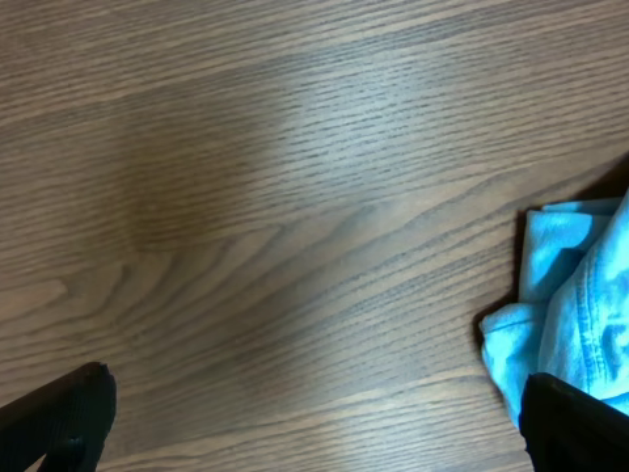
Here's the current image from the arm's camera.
pixel (106, 324) distance to camera - 0.255m.
depth of pixel (475, 41) - 0.235m.
pixel (54, 403) range from camera - 0.075m.
